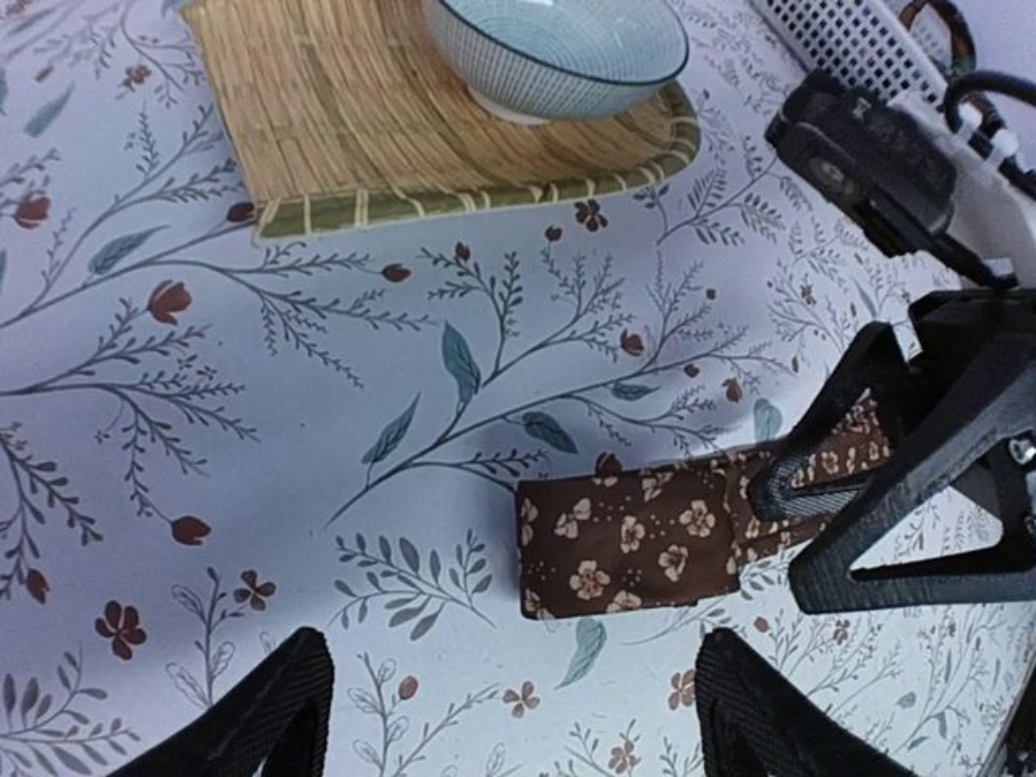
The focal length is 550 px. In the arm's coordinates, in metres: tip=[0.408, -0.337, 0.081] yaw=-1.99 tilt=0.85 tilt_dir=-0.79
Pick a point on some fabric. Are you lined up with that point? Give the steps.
Fabric: pixel (617, 541)
Going straight down, the gripper lands at: (422, 620)
Error right in the picture ≈ 0.049 m
Error up in the picture ≈ 0.024 m
Picture right, in the arm's axes = (cos(yaw), sin(yaw)) = (cos(-1.99), sin(-1.99)) = (-0.407, -0.913)
Picture up, in the arm's axes = (-sin(yaw), cos(yaw)) = (0.913, -0.407)
Move = error right × picture right + error up × picture up = 0.049 × (-0.407, -0.913) + 0.024 × (0.913, -0.407) = (0.002, -0.055) m
Goal = tip + move = (0.408, -0.337) + (0.002, -0.055) = (0.410, -0.392) m
Distance to move = √(0.002² + (-0.055)²) = 0.055 m
Lined up (within 0.02 m)? 0.055 ≥ 0.02, so no
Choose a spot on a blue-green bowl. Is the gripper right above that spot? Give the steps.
Blue-green bowl: pixel (580, 41)
Going straight down, the gripper lands at: (422, 620)
Error right in the picture ≈ 0.051 m
Error up in the picture ≈ 0.243 m
Picture right, in the arm's axes = (cos(yaw), sin(yaw)) = (cos(-1.99), sin(-1.99)) = (-0.407, -0.913)
Picture up, in the arm's axes = (-sin(yaw), cos(yaw)) = (0.913, -0.407)
Move = error right × picture right + error up × picture up = 0.051 × (-0.407, -0.913) + 0.243 × (0.913, -0.407) = (0.201, -0.145) m
Goal = tip + move = (0.408, -0.337) + (0.201, -0.145) = (0.609, -0.482) m
Distance to move = √(0.201² + (-0.145)²) = 0.248 m
Lined up (within 0.02 m)? 0.248 ≥ 0.02, so no
